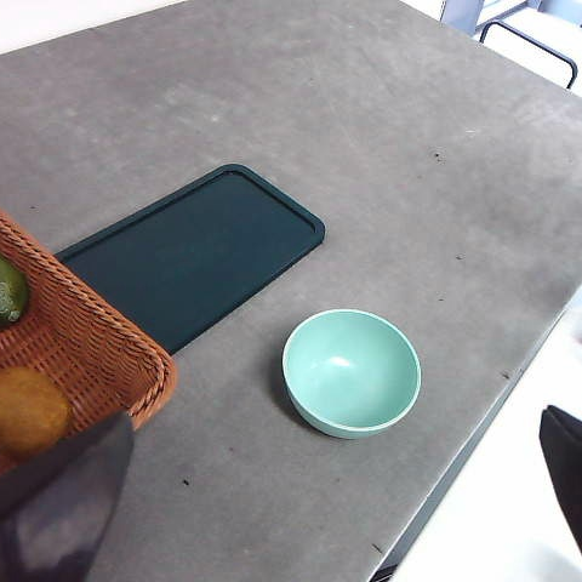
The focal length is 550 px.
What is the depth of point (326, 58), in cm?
90.2
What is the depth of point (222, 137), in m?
0.722
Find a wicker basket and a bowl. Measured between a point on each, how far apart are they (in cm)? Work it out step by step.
Wicker basket: pixel (109, 369), depth ≈ 46.1 cm
Bowl: pixel (352, 370), depth ≈ 52.5 cm
Gap across the image ≈ 20.4 cm
Depth gap = 52.5 - 46.1 = 6.4 cm
Straight-line distance = √(gap across the image² + depth gap²) = √(20.4² + 6.4²) = 21.4 cm
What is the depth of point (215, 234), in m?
0.606
